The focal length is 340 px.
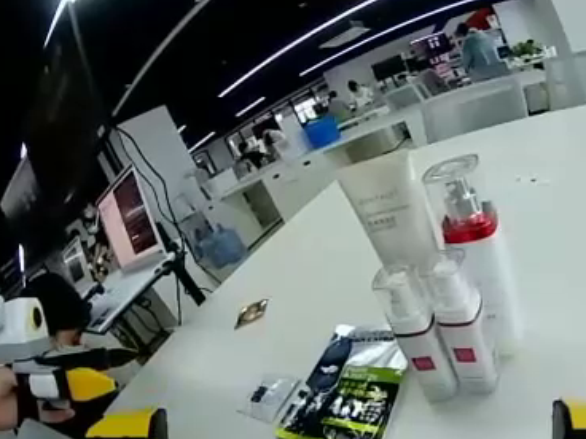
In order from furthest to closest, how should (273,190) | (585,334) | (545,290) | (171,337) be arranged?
(273,190) → (171,337) → (545,290) → (585,334)

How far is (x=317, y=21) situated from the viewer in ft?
13.956

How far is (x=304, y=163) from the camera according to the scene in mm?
2899

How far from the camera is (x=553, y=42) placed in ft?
5.937

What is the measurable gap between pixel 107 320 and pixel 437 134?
47.39 inches

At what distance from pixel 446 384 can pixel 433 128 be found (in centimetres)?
115.5

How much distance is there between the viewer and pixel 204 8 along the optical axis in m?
2.978

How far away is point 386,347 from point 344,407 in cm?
7.8

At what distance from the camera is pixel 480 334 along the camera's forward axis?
0.589 feet

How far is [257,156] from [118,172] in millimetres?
3705

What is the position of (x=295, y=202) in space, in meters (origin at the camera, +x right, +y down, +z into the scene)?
(0.020, -0.157, 3.157)

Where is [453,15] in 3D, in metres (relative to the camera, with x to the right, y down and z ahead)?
(2.484, -3.648, 4.499)

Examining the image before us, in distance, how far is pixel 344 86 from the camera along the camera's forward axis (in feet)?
18.849

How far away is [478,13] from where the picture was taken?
425.0cm

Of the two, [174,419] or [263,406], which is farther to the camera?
[174,419]

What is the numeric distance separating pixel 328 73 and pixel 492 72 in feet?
10.880

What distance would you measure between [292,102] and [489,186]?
18.921ft

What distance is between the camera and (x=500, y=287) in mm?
192

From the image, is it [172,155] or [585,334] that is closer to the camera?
[585,334]

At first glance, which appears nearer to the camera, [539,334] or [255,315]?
[539,334]

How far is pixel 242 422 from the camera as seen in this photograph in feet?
1.043

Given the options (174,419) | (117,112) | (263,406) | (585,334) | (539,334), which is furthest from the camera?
(117,112)

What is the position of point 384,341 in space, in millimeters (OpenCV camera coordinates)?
(92, 125, 318)
